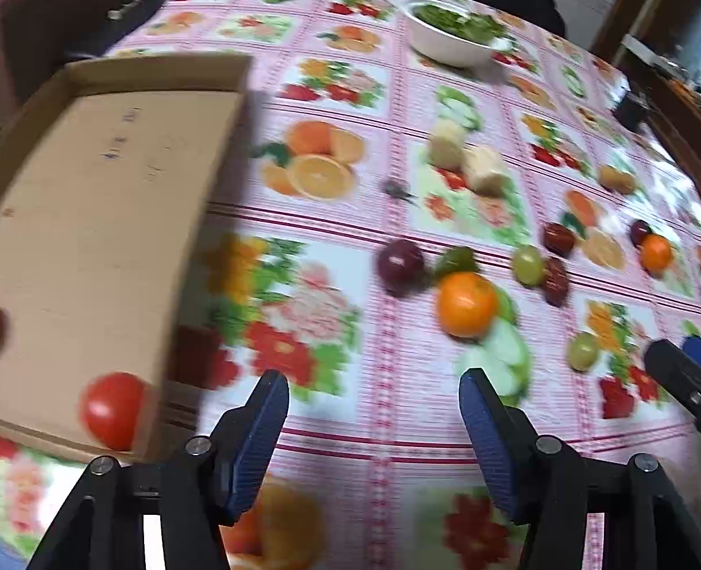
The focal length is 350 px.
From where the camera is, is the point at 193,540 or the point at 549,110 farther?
the point at 549,110

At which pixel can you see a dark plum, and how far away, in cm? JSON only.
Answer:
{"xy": [401, 266], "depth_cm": 17.9}

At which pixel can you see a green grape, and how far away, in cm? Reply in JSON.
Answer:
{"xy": [529, 265], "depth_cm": 20.1}

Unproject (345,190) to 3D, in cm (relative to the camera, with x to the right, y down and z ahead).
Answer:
(-0.3, -6.2, 22.7)

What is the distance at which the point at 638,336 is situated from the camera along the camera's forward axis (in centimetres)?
20.4

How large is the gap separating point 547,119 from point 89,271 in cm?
46.5

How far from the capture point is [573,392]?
174 mm

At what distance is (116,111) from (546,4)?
169.1 cm

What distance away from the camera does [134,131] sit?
0.723ft

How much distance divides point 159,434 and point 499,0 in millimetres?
1692

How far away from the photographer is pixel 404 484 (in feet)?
0.458

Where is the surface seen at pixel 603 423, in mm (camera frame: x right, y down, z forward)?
(152, 86, 163)

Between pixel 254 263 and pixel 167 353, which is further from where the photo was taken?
pixel 254 263

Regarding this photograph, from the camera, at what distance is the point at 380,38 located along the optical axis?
37.8cm

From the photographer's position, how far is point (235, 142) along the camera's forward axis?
0.773 ft

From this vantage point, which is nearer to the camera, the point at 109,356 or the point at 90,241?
the point at 109,356

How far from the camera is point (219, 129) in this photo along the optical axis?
0.236 meters

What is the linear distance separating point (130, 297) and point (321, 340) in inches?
4.05

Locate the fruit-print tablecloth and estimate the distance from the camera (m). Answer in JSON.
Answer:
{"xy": [368, 344], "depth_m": 0.174}

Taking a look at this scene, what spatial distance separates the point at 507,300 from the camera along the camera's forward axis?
0.203m

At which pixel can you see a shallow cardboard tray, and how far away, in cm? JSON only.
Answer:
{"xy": [75, 229], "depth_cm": 17.0}
